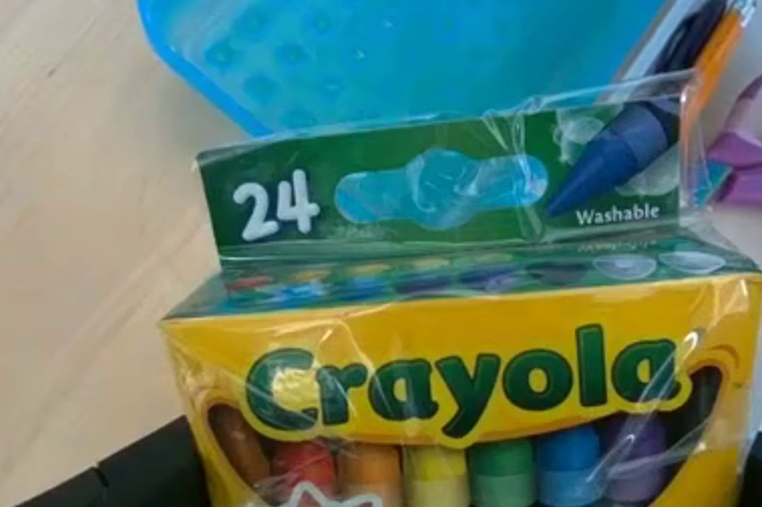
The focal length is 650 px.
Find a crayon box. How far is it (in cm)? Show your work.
Position in the image: (471, 363)
Endpoints: (179, 387), (758, 387)
Size in pixels = 758 - 179 = 579 px
Actual size ≈ 6.6 cm
Distance from the camera = focal length × actual size / size in pixels = 650 × 6.6 / 579 = 7.4 cm
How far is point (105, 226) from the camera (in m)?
0.22
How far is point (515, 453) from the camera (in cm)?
7.4
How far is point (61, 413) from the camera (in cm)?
20.3
